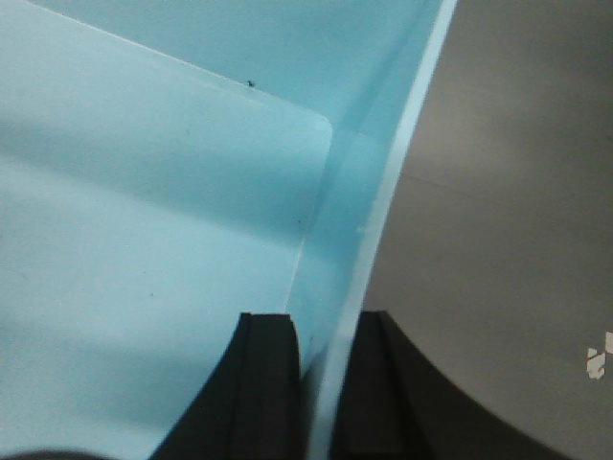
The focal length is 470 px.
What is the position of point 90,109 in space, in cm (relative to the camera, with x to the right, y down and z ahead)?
(-9.1, -4.5, 20.2)

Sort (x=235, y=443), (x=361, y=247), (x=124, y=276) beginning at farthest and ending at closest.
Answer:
(x=124, y=276) > (x=361, y=247) > (x=235, y=443)

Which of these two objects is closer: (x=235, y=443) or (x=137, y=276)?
(x=235, y=443)

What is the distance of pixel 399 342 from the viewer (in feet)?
0.313

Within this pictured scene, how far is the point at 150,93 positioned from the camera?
0.689ft

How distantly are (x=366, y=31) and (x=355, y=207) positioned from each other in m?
0.075

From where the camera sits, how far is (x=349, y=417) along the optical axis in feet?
0.257

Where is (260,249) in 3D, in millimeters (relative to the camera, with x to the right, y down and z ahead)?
(-21, 15, 214)

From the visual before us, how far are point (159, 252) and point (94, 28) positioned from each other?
0.103 m

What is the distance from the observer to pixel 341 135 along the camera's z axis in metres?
0.215

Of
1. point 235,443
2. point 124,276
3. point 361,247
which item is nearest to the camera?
point 235,443

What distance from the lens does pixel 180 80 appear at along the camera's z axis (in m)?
0.216

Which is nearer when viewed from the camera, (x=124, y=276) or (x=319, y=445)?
(x=319, y=445)

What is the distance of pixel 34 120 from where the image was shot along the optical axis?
197 mm

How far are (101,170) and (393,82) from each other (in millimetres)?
126

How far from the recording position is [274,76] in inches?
8.56

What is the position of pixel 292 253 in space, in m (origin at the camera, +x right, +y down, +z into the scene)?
(-0.006, 0.018, 0.218)

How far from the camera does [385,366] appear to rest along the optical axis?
90 mm

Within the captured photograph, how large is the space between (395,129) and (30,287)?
0.164 meters

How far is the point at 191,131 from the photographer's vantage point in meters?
0.209

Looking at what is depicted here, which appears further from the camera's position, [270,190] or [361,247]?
[270,190]

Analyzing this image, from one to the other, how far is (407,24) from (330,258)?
0.082 m

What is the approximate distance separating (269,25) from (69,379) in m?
0.165
